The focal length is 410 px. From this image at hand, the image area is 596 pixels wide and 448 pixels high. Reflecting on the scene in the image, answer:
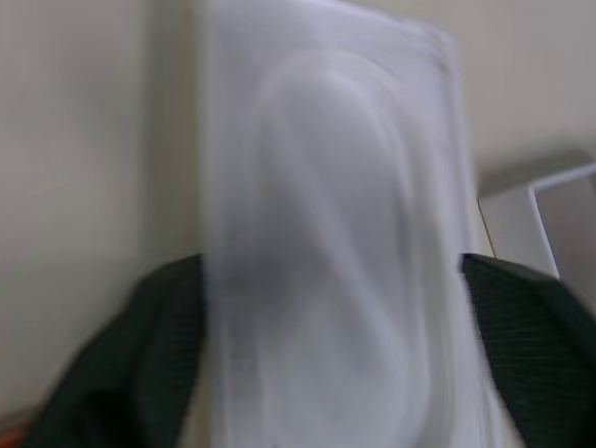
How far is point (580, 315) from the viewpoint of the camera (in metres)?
0.065

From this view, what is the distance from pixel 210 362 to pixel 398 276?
6.3 cm

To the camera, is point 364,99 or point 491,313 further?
point 364,99

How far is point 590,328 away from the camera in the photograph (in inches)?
2.48

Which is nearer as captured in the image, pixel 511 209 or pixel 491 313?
pixel 491 313

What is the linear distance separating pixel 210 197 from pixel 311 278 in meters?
0.034

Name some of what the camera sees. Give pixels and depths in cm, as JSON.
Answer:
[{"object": "insert", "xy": [332, 292], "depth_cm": 11.2}]

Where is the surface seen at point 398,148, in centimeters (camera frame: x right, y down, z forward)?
(3.3, -2.5, 13.3)

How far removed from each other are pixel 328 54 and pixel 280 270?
2.74 inches

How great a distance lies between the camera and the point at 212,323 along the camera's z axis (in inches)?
3.47

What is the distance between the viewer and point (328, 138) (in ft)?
0.399

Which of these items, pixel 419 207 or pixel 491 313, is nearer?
pixel 491 313

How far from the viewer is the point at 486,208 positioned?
0.527 ft

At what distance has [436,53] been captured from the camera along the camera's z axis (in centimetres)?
15.0

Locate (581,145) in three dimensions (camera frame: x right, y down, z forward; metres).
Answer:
(0.160, -0.045, 0.226)

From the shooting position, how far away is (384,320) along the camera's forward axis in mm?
119

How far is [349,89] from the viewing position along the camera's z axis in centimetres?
12.8
